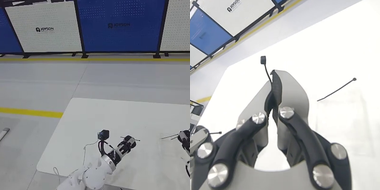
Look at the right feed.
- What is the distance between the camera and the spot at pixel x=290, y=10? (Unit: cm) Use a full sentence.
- The distance between the lens and the spot at pixel x=290, y=10 is 190.8 centimeters.
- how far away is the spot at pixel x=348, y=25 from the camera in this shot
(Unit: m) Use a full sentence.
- The depth of the spot at pixel x=348, y=25 is 0.360 meters.
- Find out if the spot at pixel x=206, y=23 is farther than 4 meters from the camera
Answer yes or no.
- no
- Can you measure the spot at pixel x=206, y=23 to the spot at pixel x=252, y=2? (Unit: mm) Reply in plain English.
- Straight-line distance, the spot at pixel x=206, y=23 to the spot at pixel x=252, y=2: 1150 millimeters.
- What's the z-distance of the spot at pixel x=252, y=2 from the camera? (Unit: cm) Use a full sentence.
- From the viewpoint of this photo, the spot at pixel x=252, y=2 is 210.4 centimeters away.
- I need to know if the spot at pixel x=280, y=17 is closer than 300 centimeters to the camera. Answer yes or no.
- yes
